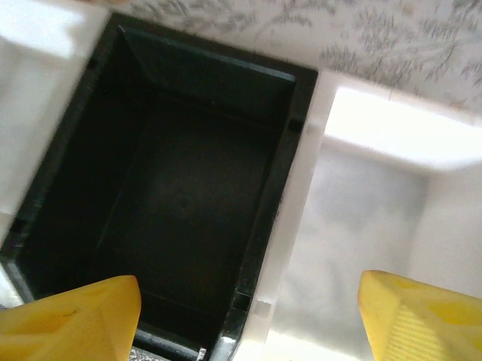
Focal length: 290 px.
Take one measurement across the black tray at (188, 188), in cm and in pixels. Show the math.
Real size ≈ 11.8 cm
Opposite edges: (44, 156), (272, 223)
Size in the image = √((272 - 44)² + (223 - 156)²) = 238 px
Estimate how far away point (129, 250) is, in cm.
21.0
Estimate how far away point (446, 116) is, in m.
0.150
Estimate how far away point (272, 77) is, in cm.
15.8
